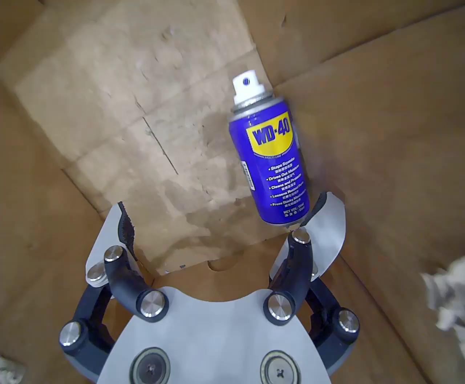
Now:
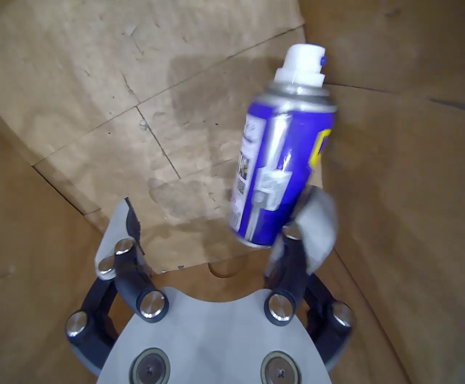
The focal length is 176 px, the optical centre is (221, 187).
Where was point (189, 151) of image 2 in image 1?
[184, 150]
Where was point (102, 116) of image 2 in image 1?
[118, 126]
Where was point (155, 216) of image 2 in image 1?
[158, 211]
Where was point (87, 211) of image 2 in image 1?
[102, 208]
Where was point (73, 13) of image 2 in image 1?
[101, 55]
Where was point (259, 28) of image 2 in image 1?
[225, 54]
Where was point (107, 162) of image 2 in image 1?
[120, 163]
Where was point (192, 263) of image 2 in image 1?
[193, 262]
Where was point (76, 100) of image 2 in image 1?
[100, 115]
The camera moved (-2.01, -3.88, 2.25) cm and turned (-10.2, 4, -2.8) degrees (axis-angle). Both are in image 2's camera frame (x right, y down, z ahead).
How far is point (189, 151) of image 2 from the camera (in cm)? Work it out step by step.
Match in image 1: (184, 150)
Lens distortion: small
With the camera's turn undone = (184, 150) rotated by (10.2, -4, 2.8) degrees = (171, 112)
Disparity in y = 112 − 151 = -39 px
Pixels from centre = 112 − 187 = -75 px
Depth = (focal length × move down − pixels from centre × move ahead) / disparity = (176 × (-3.88) − (-75) × 2.25) / (-39) = (-682.88 − (-168.75)) / (-39) = -514.13 / (-39) = 13.2 cm
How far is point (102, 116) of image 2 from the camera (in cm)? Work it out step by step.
Match in image 1: (118, 126)
Lens distortion: small
With the camera's turn undone = (118, 126) rotated by (10.2, -4, 2.8) degrees = (95, 78)
Disparity in y = 78 − 116 = -38 px
Pixels from centre = 78 − 187 = -109 px
Depth = (focal length × move down − pixels from centre × move ahead) / disparity = (176 × (-3.88) − (-109) × 2.25) / (-38) = (-682.88 − (-245.25)) / (-38) = -437.63 / (-38) = 11.5 cm
